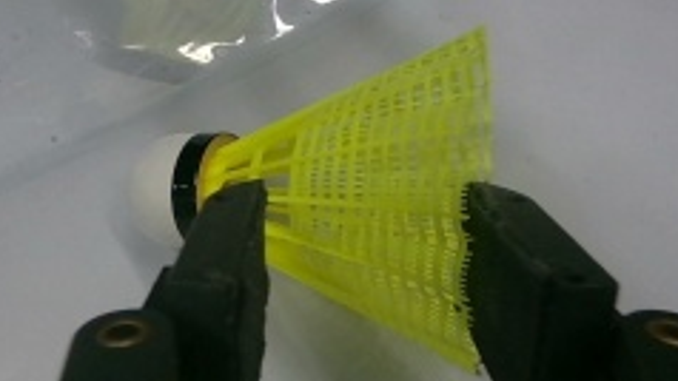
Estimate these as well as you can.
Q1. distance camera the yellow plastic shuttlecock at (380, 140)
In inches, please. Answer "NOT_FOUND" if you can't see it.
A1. 3.6

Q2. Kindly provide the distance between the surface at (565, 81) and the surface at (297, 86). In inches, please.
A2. 2.9

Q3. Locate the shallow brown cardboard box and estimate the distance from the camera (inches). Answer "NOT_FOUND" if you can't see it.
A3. NOT_FOUND

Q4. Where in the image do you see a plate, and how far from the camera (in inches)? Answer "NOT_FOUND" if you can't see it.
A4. NOT_FOUND

